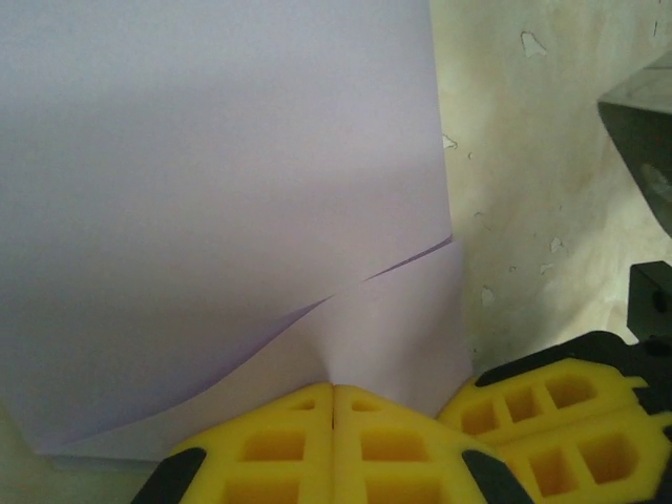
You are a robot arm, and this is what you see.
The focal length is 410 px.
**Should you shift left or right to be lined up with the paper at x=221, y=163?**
Left

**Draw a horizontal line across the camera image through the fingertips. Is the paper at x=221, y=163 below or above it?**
Above

